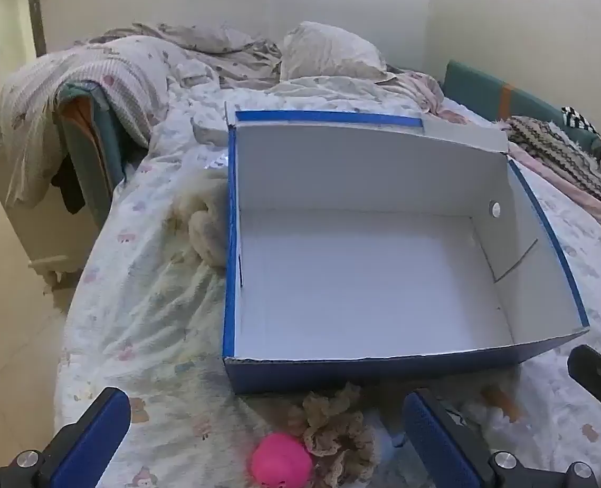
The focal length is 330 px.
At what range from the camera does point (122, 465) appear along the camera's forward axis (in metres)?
0.186

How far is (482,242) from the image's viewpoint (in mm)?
407

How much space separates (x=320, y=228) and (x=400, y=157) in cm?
12.7

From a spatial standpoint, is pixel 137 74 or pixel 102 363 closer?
pixel 102 363

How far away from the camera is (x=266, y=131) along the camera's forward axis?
1.006 ft

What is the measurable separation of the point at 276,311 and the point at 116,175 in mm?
428

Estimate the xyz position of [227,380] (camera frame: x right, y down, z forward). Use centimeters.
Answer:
(-6.4, 11.9, 26.2)

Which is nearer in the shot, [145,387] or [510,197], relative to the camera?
[145,387]

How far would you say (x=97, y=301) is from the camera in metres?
0.315

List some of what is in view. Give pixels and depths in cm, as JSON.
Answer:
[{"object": "blue cardboard box", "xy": [376, 363], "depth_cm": 18.9}, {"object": "lacy brown scrunchie", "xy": [336, 445], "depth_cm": 20.7}, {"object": "pink toy", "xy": [281, 471], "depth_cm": 17.7}, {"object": "cream plush", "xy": [207, 231], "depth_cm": 35.1}, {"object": "bed", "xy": [144, 305], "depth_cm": 31.9}]

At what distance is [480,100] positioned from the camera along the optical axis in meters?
1.264

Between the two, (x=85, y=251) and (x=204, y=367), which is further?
(x=85, y=251)

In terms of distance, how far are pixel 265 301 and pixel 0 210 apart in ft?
6.416

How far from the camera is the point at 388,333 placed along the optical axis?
316 mm

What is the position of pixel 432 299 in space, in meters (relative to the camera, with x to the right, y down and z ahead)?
(0.153, 0.059, 0.348)

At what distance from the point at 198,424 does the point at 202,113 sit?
826mm

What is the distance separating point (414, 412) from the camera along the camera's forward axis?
9.4 centimetres

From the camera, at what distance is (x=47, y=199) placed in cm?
67.5
